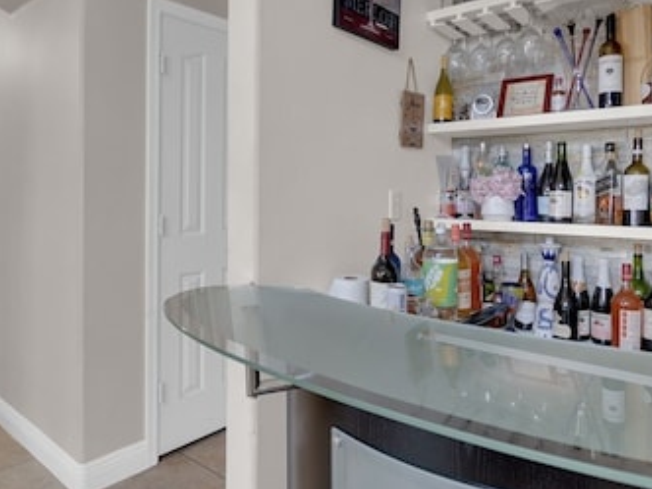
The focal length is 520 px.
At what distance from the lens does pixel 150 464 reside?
8.22ft

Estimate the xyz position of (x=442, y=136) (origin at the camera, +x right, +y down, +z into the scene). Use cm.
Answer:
(47, -44, 206)

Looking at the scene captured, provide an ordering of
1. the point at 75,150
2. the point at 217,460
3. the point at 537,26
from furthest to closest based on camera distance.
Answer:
the point at 217,460 → the point at 75,150 → the point at 537,26

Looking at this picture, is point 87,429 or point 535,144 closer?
point 535,144

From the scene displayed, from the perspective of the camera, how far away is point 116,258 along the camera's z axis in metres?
2.29

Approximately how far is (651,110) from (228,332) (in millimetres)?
1362

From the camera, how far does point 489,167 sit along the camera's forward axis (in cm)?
199

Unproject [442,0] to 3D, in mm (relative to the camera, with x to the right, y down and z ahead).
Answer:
(467, -981, 1982)

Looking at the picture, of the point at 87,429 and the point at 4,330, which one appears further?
the point at 4,330

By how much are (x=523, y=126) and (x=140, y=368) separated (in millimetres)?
1945

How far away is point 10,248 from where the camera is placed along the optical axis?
267 centimetres

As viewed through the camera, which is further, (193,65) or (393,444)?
(193,65)

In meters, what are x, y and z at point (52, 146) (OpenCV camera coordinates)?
(-1.24, -0.45, 2.30)

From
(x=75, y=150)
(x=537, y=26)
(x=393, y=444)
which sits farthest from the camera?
(x=75, y=150)

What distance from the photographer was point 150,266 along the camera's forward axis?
95.0 inches

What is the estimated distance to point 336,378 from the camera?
0.74 metres

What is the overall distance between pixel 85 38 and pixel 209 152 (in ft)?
2.50

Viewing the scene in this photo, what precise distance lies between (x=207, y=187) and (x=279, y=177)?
1.25 metres

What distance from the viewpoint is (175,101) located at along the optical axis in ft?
7.97

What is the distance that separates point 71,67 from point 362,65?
130cm

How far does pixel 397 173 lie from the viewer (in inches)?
74.1

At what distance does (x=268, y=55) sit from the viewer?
1391mm

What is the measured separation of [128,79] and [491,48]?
155 centimetres
